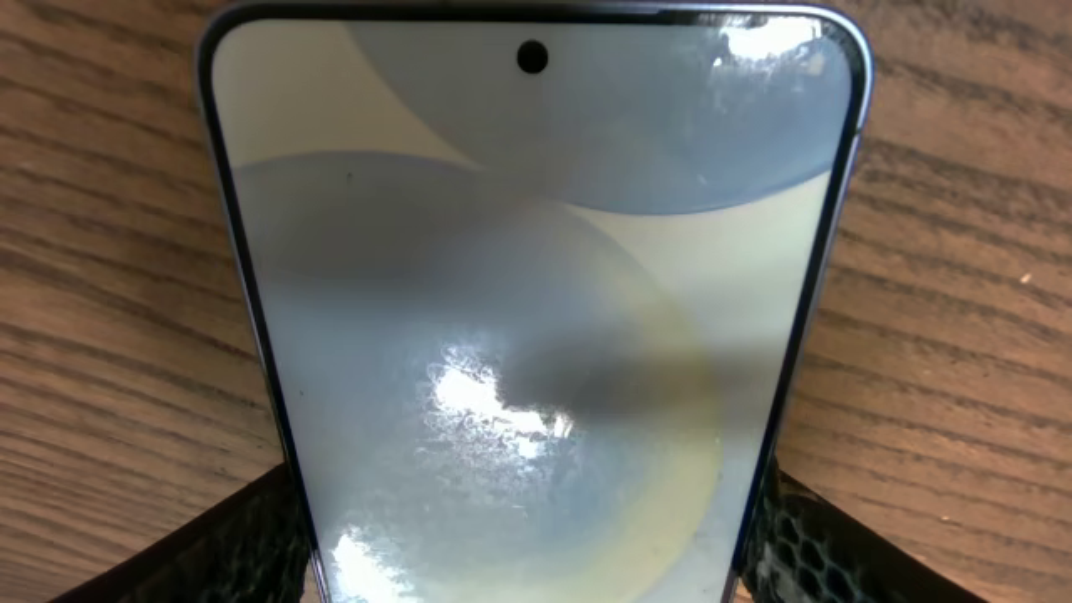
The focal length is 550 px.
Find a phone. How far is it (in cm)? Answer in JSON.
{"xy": [533, 181], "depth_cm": 6.1}
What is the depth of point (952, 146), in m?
0.072
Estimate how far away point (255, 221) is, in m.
0.064
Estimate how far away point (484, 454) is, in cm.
8.0
